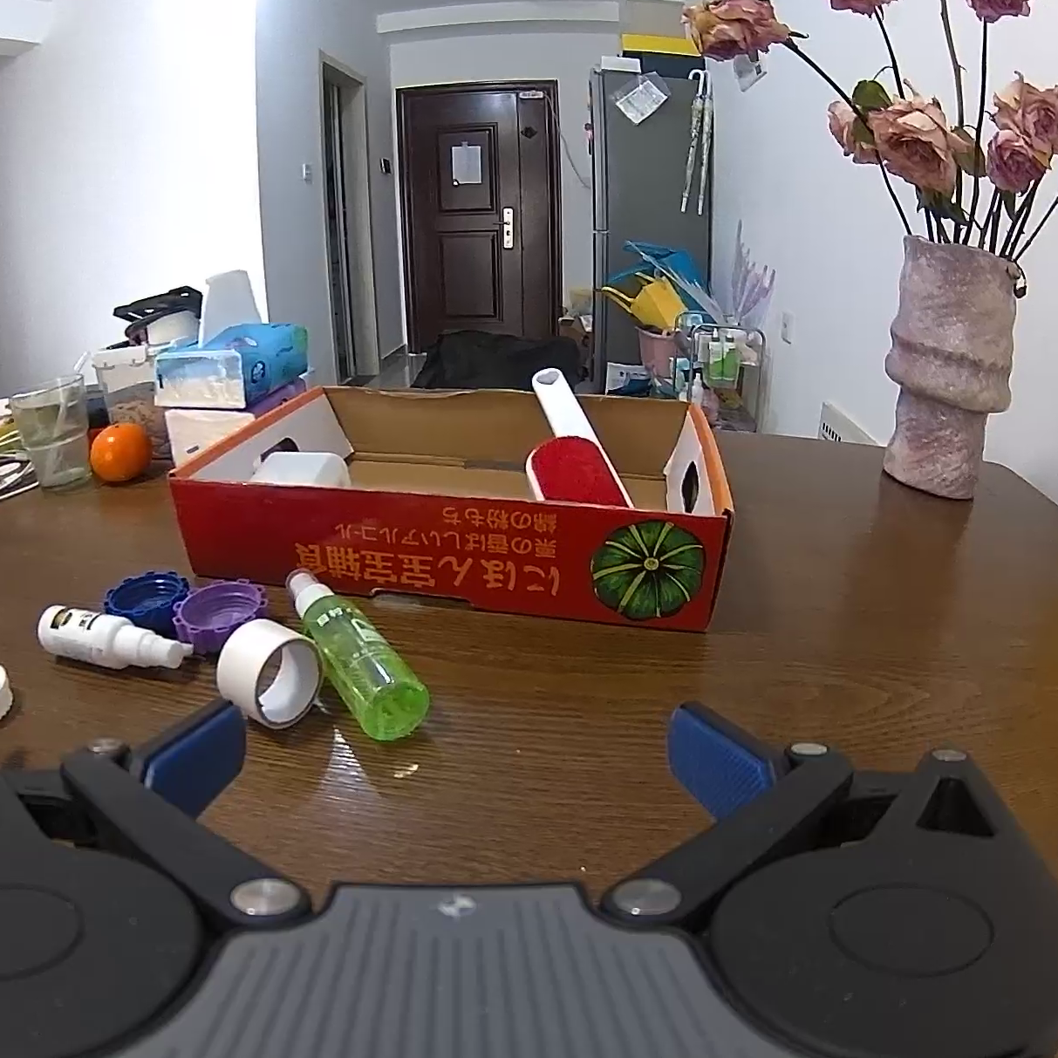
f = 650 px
(1) Suppose the photo fades out column by column, beginning on the left. Is the green bottle at (362, 662) gone before the middle of the picture?
Solution: yes
(2) Suppose a camera move to centre the green bottle at (362, 662) is too small. Which side of centre will the green bottle at (362, 662) still be on, left or right?
Solution: left
